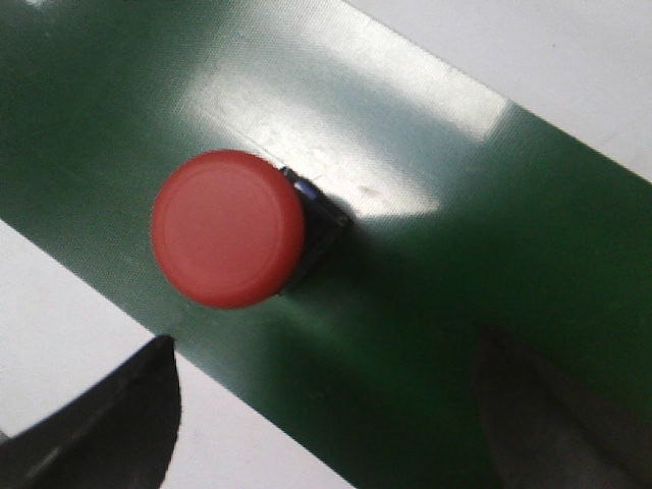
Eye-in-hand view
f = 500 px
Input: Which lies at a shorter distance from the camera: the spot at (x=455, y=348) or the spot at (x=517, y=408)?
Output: The spot at (x=517, y=408).
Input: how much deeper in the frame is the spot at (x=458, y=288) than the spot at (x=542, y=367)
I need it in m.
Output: 0.086m.
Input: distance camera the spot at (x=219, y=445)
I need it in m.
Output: 0.267m.
